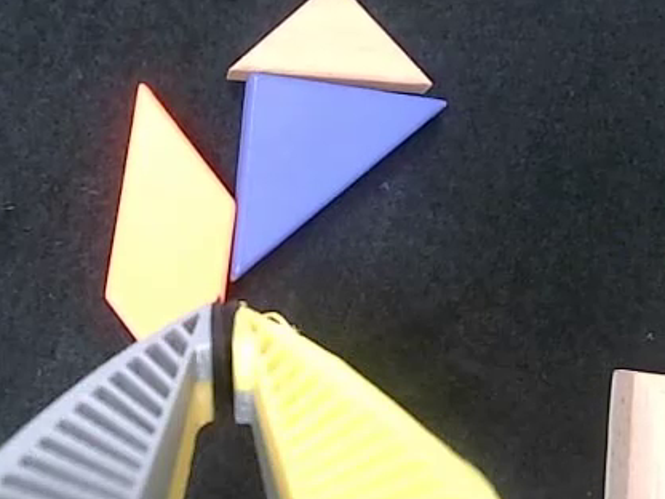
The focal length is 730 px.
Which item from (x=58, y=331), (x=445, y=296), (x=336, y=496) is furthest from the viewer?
(x=445, y=296)

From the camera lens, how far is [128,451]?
92mm

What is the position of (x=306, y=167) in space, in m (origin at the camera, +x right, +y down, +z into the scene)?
(-0.006, -0.019, 0.164)

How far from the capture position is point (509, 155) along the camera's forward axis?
0.184 metres

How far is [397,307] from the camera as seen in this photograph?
174 millimetres

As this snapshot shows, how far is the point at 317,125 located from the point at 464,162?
0.129 ft

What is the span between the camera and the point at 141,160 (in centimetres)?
15.7

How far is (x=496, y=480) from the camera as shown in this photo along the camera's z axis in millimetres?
175

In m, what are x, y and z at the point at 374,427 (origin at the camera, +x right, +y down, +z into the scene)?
(0.006, 0.024, 0.102)

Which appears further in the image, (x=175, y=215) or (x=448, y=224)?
(x=448, y=224)

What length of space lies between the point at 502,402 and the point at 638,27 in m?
0.103

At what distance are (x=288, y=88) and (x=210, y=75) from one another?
19 mm

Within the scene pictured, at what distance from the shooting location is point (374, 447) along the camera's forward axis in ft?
0.323

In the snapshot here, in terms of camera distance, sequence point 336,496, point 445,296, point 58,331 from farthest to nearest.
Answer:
point 445,296, point 58,331, point 336,496

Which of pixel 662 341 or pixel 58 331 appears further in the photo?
pixel 662 341

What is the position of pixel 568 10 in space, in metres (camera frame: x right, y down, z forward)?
(0.060, -0.062, 0.192)

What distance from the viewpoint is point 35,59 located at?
159 mm

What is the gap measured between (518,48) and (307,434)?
0.411ft

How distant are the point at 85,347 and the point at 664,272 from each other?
0.463 feet

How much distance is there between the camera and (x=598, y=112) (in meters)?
0.191

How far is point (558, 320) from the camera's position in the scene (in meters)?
0.183

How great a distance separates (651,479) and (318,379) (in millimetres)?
105

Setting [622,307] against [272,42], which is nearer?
[272,42]
